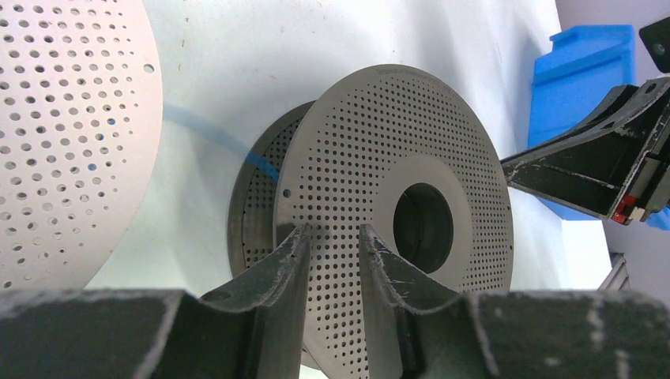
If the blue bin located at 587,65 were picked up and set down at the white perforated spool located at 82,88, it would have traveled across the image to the left.
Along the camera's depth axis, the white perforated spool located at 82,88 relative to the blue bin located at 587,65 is closer.
